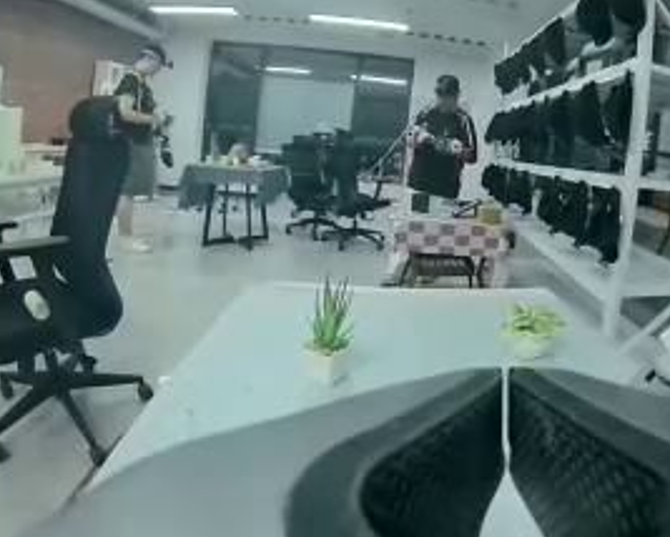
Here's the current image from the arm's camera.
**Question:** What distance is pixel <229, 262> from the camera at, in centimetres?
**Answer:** 343 centimeters

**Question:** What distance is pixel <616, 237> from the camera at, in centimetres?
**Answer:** 102 centimeters

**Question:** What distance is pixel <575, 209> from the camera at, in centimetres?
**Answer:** 126 centimeters

